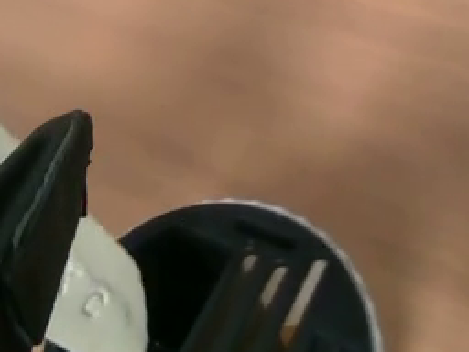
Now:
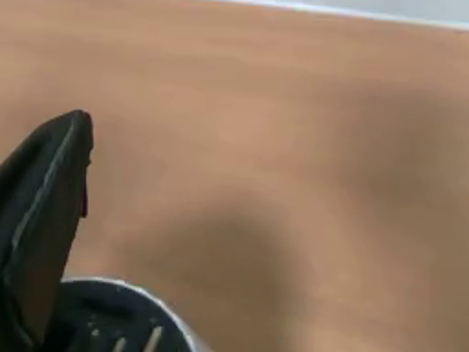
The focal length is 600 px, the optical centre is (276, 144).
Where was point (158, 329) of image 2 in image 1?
[321, 262]
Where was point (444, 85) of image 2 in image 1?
out of view
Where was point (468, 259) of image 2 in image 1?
out of view
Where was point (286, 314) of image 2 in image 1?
[399, 269]
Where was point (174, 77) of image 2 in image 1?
[291, 15]
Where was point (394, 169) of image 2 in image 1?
out of view
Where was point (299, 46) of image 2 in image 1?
out of view
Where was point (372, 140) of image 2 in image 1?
out of view
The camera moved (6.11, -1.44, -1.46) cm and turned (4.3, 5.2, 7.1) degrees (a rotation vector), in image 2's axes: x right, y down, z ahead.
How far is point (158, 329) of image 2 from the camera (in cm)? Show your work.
Match in image 1: (321, 262)
Lens distortion: small
With the camera's turn undone = (321, 262) rotated by (-4.3, -5.2, -7.1) degrees = (284, 306)
Disparity in x = 284 - 158 = 126 px
Pixels from centre = 284 - 276 = 8 px
Depth = (focal length · move right - pixels from centre · move ahead) / disparity = (600 · 6.11 - 8 · (-1.46)) / 126 = (3666 - (-11.68)) / 126 = 3677.68 / 126 = 29.2 cm
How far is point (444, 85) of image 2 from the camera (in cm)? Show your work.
Match in image 1: out of view, so can't triangulate
Depth ≈ 62.1 cm
